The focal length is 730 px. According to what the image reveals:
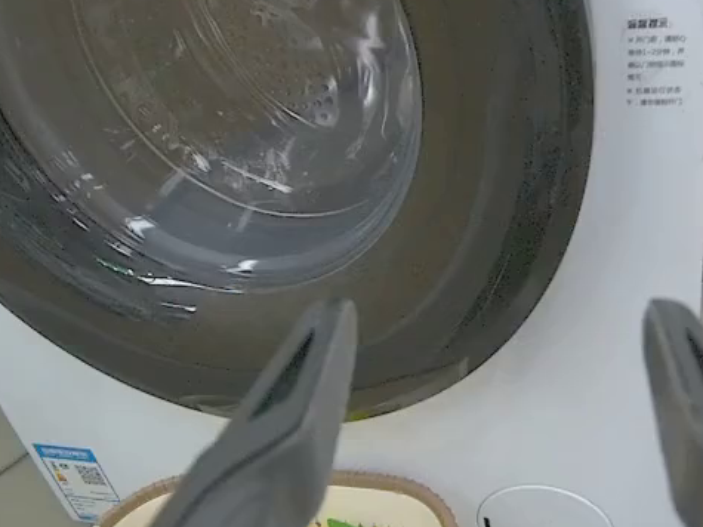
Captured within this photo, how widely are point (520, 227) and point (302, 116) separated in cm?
18.2

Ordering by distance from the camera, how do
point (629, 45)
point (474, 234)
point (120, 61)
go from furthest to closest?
point (120, 61) → point (474, 234) → point (629, 45)

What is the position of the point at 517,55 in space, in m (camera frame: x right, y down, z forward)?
(0.082, -0.102, 0.352)

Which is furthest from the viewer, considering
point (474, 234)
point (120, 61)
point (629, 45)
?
point (120, 61)

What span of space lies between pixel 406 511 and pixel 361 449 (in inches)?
2.38

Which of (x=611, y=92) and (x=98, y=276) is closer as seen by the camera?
(x=611, y=92)

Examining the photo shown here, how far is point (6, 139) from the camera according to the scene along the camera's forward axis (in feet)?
1.797

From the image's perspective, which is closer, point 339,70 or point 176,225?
point 339,70

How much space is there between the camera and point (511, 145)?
0.377 metres

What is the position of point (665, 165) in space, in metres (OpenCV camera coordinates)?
(0.173, -0.055, 0.380)

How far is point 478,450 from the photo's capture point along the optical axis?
0.547 metres

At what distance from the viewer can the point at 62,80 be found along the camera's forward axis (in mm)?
544

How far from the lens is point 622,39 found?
0.356 metres

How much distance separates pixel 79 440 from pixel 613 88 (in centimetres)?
57.6

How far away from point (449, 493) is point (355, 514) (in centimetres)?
7.7

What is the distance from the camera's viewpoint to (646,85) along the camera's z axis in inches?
14.26

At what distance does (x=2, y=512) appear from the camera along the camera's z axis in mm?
891

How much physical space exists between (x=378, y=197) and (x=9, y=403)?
435 mm

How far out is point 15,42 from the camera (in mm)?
528

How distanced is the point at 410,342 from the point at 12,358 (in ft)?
1.266

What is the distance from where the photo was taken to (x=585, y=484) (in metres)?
0.530

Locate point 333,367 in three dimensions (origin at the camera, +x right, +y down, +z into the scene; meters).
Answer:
(-0.002, 0.014, 0.101)

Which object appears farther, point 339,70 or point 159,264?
point 159,264
